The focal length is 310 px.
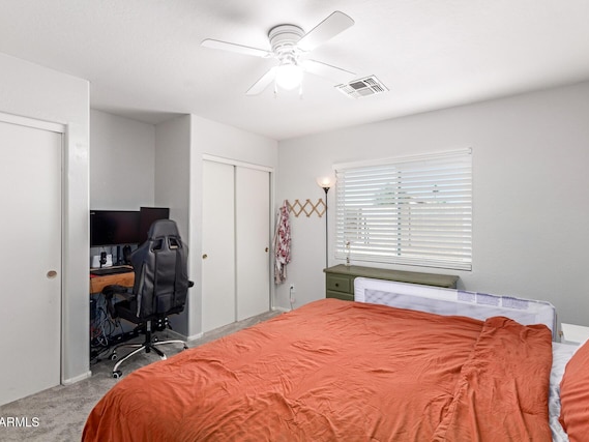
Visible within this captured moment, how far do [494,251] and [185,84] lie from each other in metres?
3.33

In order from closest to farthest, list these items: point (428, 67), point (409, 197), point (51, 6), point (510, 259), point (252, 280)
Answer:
point (51, 6), point (428, 67), point (510, 259), point (409, 197), point (252, 280)

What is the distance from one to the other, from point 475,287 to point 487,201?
89 centimetres

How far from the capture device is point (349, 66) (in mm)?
2473

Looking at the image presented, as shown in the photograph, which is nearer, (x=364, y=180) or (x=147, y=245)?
(x=147, y=245)

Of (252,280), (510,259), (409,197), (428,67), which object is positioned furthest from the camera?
(252,280)

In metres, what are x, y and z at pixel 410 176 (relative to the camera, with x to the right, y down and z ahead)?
(1.35, -0.52, 3.62)

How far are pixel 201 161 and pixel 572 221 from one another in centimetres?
374

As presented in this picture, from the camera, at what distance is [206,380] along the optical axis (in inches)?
53.2

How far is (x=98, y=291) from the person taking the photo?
2917 mm

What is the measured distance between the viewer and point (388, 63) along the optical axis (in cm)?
240

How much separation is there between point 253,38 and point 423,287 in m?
2.27

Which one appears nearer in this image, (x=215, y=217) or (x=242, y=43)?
(x=242, y=43)

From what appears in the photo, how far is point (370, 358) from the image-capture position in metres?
1.56

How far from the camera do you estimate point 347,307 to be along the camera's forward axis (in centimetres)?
244

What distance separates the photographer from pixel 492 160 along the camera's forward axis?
3.10 metres

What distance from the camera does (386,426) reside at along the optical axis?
1.04 meters

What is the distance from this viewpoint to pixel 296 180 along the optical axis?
455 centimetres

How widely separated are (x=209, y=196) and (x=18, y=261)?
6.27ft

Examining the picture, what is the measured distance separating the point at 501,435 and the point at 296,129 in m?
3.78

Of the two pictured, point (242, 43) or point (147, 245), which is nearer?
point (242, 43)

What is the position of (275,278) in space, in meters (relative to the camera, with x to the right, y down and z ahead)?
(-0.28, 0.86, 4.63)

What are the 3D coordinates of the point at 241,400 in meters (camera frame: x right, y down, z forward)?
(-0.20, 0.69, 1.21)
